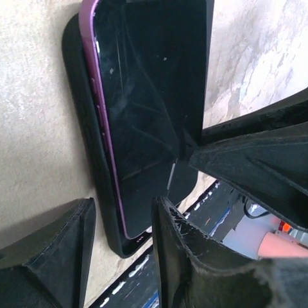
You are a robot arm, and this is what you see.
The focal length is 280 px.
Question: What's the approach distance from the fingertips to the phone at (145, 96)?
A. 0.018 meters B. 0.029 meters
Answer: B. 0.029 meters

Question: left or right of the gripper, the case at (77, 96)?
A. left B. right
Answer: A. left

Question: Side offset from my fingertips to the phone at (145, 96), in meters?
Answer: right by 0.011 meters

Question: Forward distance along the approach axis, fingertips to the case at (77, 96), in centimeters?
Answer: 1.7 centimeters

